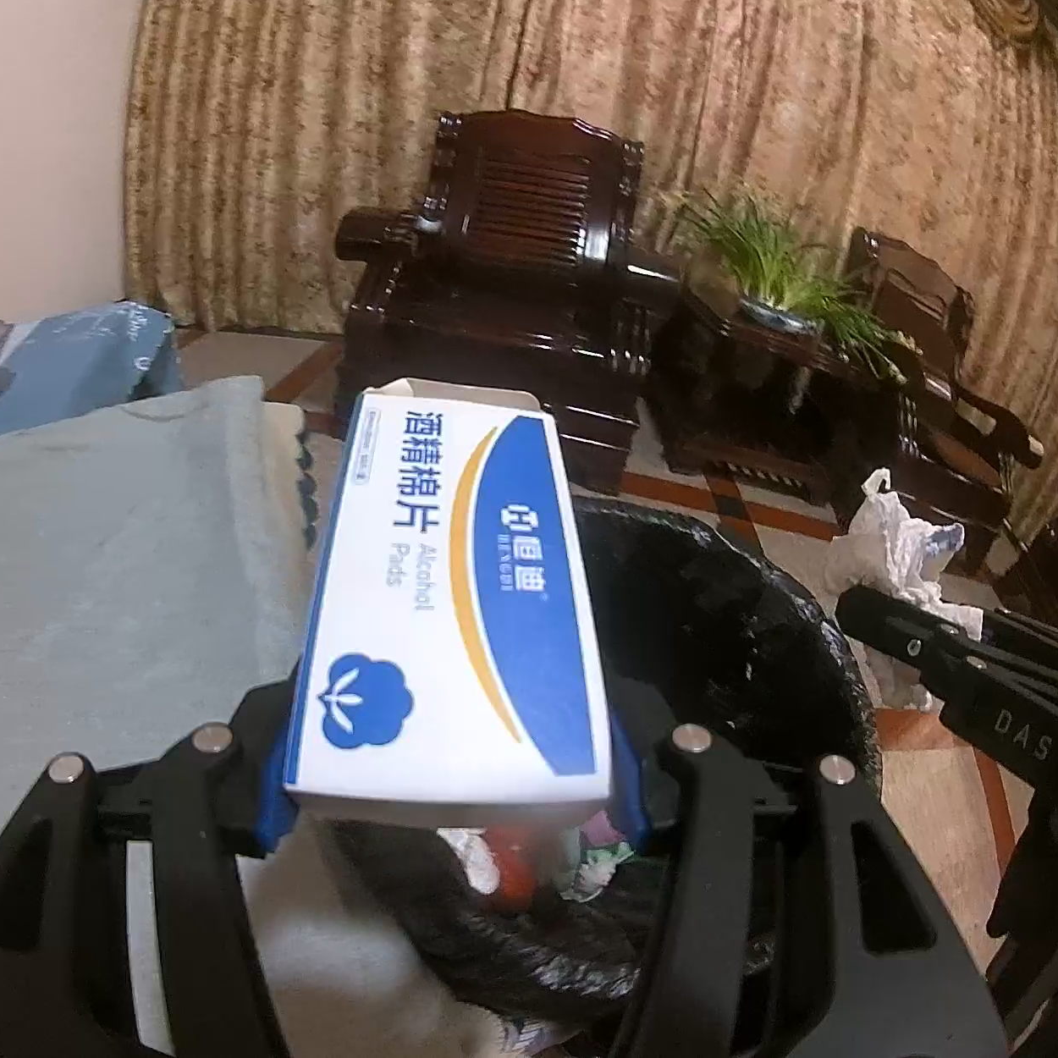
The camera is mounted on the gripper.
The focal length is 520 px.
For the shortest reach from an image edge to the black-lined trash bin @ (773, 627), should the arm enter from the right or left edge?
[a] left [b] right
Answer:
[b] right
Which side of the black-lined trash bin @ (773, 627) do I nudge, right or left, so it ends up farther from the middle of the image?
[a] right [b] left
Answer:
[b] left
